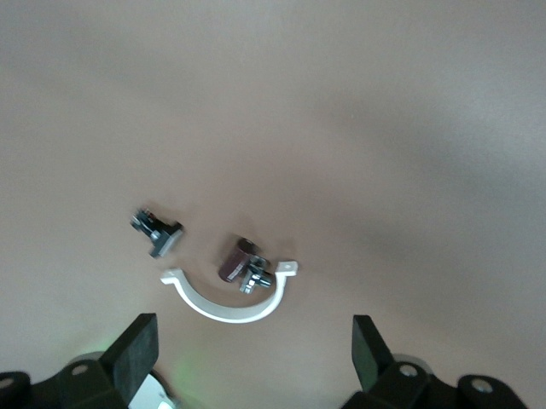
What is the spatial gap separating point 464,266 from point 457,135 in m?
0.179

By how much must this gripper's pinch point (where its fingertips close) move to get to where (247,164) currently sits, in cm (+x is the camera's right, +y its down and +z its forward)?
(-2.4, -11.5, 24.1)

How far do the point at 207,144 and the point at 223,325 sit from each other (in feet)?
0.984

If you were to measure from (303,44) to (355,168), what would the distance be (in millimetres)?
147

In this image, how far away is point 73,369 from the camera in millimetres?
105

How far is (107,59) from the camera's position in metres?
0.369

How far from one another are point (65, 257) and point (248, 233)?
0.982ft

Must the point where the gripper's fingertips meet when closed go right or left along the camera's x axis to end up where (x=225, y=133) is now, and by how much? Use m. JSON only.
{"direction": "left", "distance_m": 0.049}

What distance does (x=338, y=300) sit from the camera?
481mm

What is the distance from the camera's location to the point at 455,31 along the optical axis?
0.318 metres

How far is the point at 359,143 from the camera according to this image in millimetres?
377

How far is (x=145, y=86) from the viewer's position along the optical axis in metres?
0.377

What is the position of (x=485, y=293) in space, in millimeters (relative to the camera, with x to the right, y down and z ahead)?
(286, 116, 445)

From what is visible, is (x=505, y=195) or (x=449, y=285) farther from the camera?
(x=449, y=285)

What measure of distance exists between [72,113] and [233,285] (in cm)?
31.2

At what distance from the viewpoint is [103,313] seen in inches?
21.83

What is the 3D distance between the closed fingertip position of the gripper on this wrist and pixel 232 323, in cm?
38.9

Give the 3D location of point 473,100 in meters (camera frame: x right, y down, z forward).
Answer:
(0.206, -0.112, 0.343)

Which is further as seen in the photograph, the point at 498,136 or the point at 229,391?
the point at 229,391

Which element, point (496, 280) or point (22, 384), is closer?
point (22, 384)

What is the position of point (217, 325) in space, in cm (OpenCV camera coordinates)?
(-9.5, 19.2, 53.6)

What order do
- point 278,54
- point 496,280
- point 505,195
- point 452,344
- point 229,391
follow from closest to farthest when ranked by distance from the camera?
1. point 278,54
2. point 505,195
3. point 496,280
4. point 452,344
5. point 229,391

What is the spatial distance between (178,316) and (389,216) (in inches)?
14.35

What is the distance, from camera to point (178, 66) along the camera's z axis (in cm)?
36.3

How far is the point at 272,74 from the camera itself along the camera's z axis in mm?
355

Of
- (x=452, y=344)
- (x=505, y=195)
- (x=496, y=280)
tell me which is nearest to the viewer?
(x=505, y=195)

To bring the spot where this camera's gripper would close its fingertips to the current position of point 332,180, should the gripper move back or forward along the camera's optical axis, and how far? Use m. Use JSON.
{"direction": "forward", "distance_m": 0.236}
